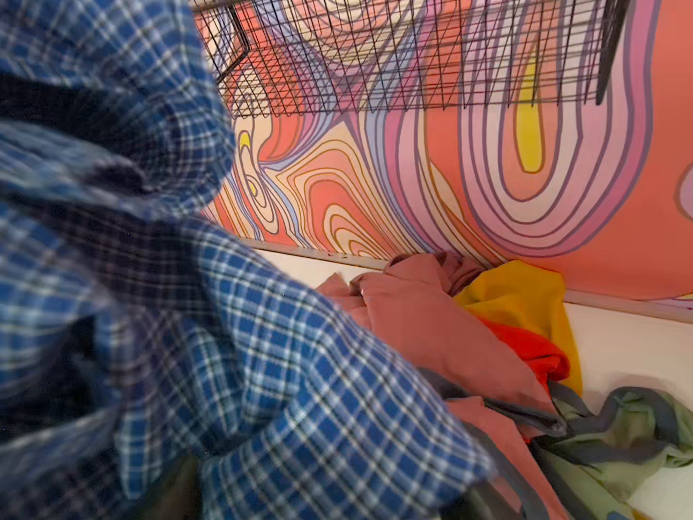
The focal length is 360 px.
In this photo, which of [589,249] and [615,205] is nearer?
[615,205]

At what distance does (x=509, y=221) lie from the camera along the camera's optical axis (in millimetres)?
532

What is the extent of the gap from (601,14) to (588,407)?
1.264 feet

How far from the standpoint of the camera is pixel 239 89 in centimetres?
55.8

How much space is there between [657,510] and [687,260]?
10.41 inches

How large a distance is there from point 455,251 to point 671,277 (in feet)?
0.853

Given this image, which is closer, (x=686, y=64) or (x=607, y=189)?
(x=686, y=64)

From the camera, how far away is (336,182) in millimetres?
615

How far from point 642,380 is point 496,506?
50.1 cm

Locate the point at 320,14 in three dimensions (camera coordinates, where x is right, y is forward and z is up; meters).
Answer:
(-0.033, 0.434, 0.277)

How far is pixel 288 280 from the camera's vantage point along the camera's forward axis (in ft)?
0.274

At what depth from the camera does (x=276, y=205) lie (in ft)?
2.371

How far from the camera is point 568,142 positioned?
1.412ft

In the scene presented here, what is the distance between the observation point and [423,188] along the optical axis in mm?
553

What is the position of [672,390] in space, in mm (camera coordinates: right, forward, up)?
(363, 442, -137)

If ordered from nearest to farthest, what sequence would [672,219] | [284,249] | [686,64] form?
[686,64] < [672,219] < [284,249]

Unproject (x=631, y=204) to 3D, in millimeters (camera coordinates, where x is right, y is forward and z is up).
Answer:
(326, 450, 60)

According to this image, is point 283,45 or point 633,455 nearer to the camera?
point 633,455

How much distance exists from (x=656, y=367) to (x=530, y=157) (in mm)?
274

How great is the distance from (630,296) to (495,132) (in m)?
0.294

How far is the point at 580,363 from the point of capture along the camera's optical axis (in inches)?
19.03

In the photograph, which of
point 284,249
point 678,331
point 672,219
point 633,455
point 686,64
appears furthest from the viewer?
point 284,249

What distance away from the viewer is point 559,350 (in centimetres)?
41.4
